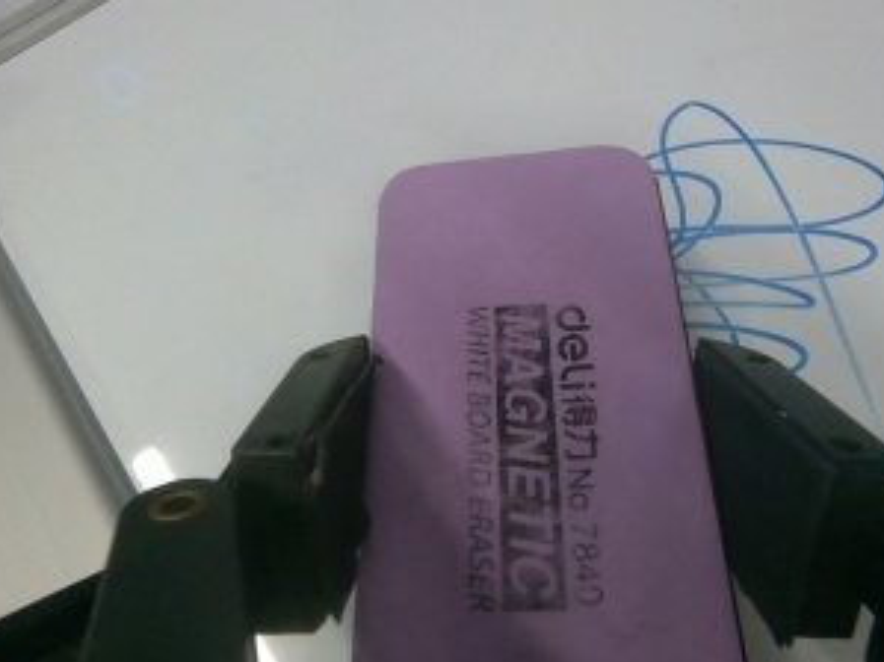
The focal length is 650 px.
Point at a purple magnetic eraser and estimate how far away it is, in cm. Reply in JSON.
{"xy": [548, 595], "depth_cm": 7.5}
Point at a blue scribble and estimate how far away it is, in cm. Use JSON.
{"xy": [731, 297], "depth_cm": 13.2}
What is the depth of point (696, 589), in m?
0.074
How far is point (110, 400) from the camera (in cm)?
14.3
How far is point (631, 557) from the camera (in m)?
0.075
